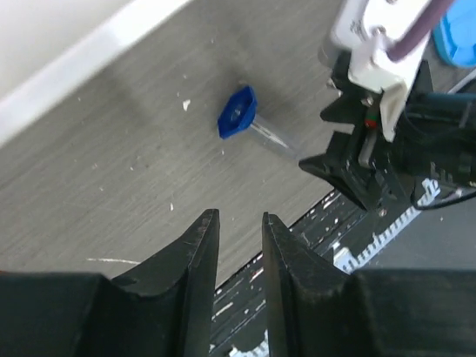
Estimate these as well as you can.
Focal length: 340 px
**Question:** How far back from the lens is the blue-capped test tube? [mm] Just the number.
**Answer:** 329

**Question:** Tell me if the tool tip is pointed at the blue-capped test tube with no more than 40 mm of miss. True or false?
**Answer:** false

